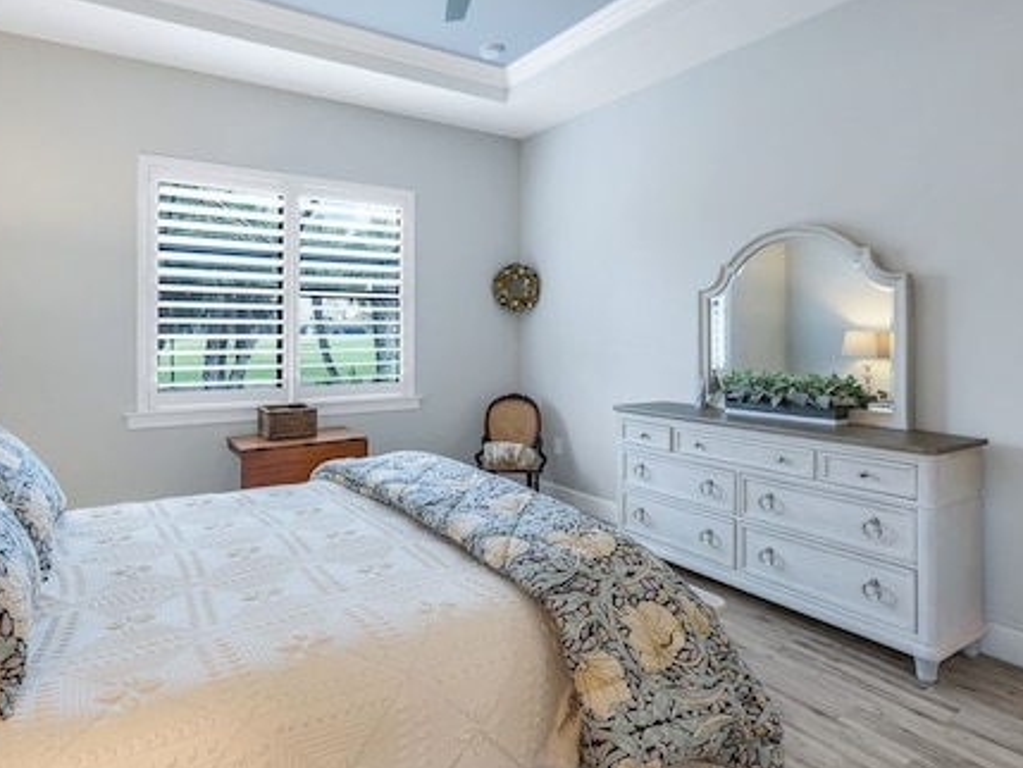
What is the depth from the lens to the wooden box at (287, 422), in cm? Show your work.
Edges: (257, 423), (318, 420)
Physical size parallel to the image plane ≈ 35.8 cm
Size in pixels = √((318 - 257)² + (423 - 420)²) = 61 px
Focal length ≈ 680 px
Depth = focal length · physical size / size in pixels = 680 · 35.8 / 61 = 399.1 cm
